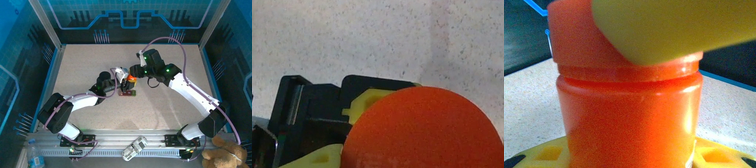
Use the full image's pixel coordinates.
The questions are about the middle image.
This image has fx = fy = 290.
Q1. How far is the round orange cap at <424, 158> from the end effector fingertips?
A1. 2.4 cm

